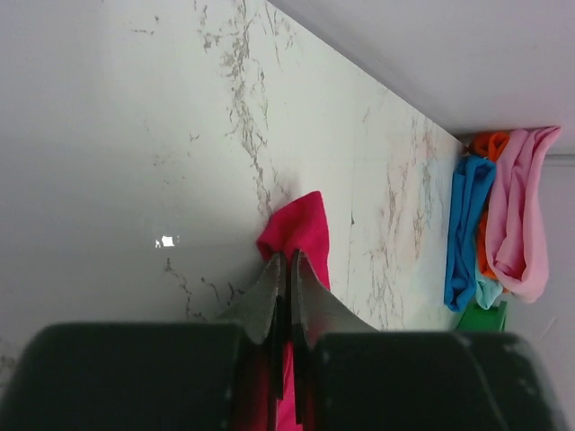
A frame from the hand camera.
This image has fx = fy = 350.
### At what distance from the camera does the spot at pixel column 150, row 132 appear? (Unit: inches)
4.0

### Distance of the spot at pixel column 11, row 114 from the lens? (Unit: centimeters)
7.4

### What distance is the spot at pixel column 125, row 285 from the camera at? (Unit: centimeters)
9.9

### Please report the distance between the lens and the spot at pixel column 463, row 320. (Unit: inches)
22.8

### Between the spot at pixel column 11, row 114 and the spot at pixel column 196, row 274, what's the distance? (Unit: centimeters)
6.7

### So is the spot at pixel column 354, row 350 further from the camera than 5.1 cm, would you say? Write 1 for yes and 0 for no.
0

